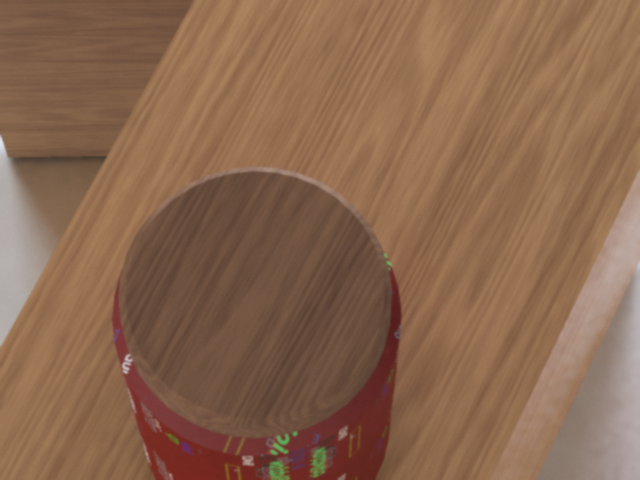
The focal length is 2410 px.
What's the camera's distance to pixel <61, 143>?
about 141.7 centimetres
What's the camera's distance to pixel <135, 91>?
about 134.4 centimetres
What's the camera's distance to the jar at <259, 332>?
about 62.5 centimetres
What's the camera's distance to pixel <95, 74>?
about 132.0 centimetres
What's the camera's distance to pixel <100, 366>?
about 76.7 centimetres
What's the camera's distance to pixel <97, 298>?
about 77.5 centimetres
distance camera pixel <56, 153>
about 143.2 centimetres
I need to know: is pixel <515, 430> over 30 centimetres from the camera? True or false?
true
